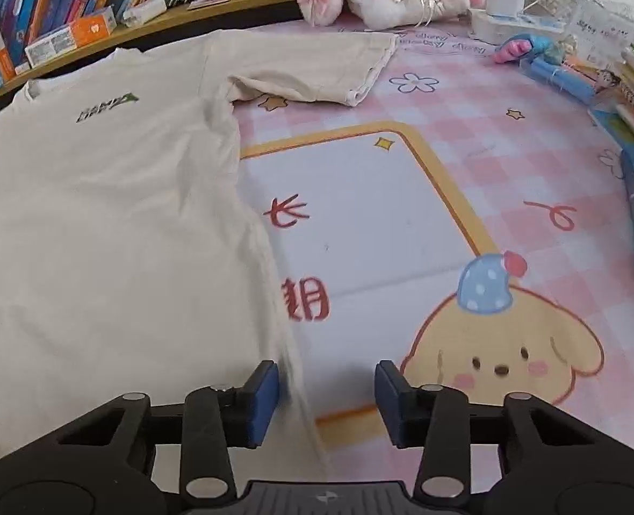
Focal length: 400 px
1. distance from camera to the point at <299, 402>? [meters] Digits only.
0.165
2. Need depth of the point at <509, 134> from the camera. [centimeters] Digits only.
27.6
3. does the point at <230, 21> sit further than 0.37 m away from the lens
yep
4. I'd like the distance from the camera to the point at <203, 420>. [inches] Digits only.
3.2
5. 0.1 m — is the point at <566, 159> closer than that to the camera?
nope
